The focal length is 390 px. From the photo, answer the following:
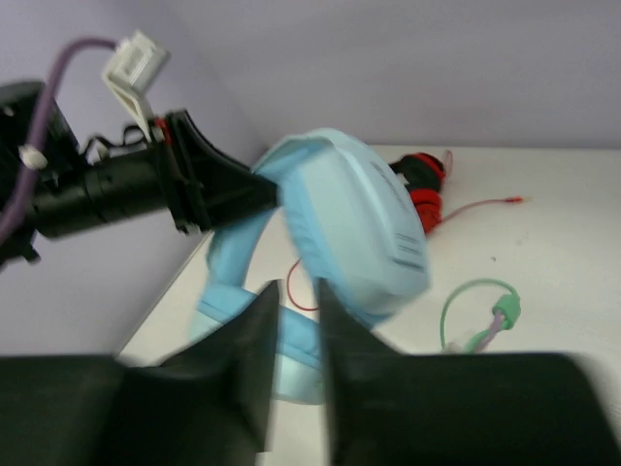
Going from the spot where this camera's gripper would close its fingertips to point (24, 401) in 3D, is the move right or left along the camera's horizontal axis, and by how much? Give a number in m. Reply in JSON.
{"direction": "left", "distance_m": 0.019}

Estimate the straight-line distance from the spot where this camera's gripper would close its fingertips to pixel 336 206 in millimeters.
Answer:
77

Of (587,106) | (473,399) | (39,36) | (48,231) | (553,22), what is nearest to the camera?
(473,399)

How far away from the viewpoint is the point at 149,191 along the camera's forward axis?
305 millimetres

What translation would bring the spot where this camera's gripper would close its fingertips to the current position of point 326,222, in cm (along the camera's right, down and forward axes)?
(1.3, -2.6, 6.3)

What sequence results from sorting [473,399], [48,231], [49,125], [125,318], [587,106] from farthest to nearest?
[125,318] → [587,106] → [48,231] → [49,125] → [473,399]

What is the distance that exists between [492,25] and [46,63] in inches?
29.24

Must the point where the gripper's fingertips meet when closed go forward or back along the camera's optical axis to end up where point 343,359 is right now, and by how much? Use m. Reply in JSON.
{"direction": "back", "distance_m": 0.077}

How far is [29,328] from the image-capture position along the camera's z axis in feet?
2.374

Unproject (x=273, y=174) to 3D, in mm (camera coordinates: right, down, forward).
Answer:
(-34, -54, 337)

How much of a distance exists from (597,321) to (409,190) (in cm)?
28.5

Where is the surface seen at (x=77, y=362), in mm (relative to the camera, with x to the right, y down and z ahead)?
(-21, 11, 34)

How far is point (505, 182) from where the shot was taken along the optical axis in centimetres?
61.5

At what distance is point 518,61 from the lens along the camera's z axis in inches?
21.14

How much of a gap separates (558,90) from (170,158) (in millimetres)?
542

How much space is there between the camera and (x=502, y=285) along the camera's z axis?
51.3 centimetres

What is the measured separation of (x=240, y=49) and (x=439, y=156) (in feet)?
1.555

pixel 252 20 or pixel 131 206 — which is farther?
pixel 252 20

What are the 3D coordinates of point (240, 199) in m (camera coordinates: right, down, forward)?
(-0.064, -0.032, 0.339)

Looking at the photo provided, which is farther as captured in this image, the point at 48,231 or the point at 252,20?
the point at 252,20

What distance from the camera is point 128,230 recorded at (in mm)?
835

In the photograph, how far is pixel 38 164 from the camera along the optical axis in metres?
0.265

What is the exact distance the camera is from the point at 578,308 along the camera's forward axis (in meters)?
0.453

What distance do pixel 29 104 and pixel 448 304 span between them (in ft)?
1.656

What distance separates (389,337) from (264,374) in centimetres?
48.4

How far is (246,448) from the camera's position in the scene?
0.070 m

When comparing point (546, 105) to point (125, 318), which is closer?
point (546, 105)
